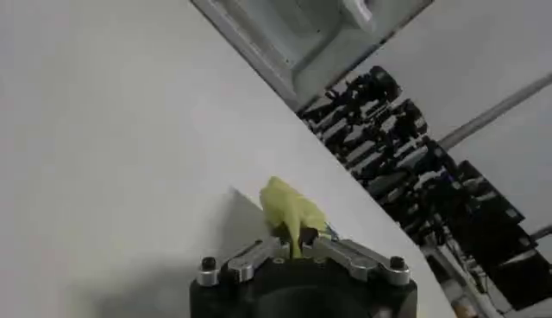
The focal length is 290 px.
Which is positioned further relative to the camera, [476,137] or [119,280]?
[476,137]

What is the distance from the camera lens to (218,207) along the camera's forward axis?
227mm

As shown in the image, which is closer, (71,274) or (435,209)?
(71,274)

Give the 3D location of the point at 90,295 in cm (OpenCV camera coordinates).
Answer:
(-8.0, 5.7, 12.2)

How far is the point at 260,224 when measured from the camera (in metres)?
0.26

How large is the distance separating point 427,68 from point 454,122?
0.43m

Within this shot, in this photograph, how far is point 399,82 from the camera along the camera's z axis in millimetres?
1634

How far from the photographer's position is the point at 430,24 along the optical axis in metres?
1.48

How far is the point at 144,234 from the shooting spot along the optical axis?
0.16 metres

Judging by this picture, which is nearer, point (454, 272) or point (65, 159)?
point (65, 159)

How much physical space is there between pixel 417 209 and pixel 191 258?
164.0 cm

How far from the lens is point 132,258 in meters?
0.15

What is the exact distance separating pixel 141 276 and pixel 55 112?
0.347ft

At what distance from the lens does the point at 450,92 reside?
1.68 m

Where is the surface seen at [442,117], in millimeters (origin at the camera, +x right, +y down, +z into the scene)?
(1033, -284, 1761)

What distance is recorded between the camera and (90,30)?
0.765 feet

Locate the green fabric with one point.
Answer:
[293,212]

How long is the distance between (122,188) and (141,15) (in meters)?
0.25
